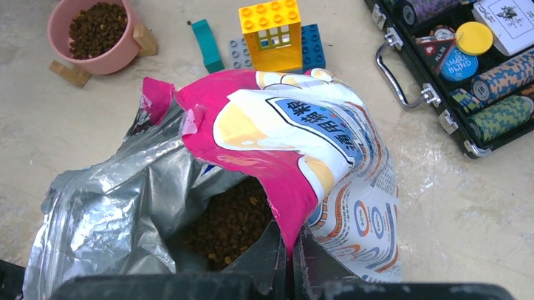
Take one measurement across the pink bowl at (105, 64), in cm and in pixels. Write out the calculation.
Real size ≈ 12.5 cm
Opposite edges: (48, 37), (132, 37)
Size in the image = 132 - 48 = 84 px
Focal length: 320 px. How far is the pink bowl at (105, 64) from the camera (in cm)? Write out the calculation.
Depth = focal length * real size / size in the image = 320 * 12.5 / 84 = 47.6 cm
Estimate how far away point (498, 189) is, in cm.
42.1
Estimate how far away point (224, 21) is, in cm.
50.1
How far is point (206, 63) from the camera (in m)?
0.466
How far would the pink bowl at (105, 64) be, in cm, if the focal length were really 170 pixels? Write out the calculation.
Depth = focal length * real size / size in the image = 170 * 12.5 / 84 = 25.3 cm
